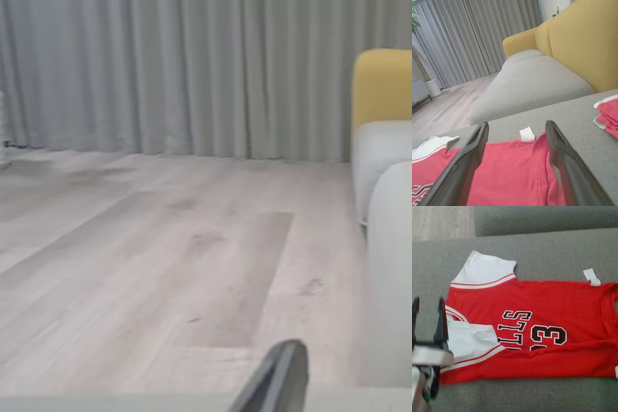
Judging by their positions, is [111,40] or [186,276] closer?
[186,276]

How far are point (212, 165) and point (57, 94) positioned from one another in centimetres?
100.2

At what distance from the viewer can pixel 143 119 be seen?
3.782 metres

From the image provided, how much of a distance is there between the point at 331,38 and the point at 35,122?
5.844ft

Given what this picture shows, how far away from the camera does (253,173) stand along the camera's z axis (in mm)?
3186

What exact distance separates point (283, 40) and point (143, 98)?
879mm

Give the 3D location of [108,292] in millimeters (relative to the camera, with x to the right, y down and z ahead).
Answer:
(-238, 225, 1596)

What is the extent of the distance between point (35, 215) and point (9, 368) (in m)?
1.210

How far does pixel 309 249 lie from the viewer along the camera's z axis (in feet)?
6.126

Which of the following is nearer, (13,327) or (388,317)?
(388,317)

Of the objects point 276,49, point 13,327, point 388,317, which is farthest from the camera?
point 276,49

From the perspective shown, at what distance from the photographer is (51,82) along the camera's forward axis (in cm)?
384.1

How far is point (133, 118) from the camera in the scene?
12.437ft

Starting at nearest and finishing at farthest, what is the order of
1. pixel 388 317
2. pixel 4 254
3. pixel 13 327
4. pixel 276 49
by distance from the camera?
pixel 388 317 → pixel 13 327 → pixel 4 254 → pixel 276 49

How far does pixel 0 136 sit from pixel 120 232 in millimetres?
1393

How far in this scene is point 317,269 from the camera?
1682mm

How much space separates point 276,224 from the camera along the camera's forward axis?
7.193 ft

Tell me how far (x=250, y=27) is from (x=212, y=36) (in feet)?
0.730

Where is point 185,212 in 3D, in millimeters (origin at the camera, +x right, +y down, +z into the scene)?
(-72, 30, 2386)

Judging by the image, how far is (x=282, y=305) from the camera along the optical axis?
1435mm

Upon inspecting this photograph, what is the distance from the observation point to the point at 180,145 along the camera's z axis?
3770 mm

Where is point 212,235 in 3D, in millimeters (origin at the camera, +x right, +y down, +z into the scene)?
(23, 102, 2057)

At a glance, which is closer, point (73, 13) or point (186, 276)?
point (186, 276)
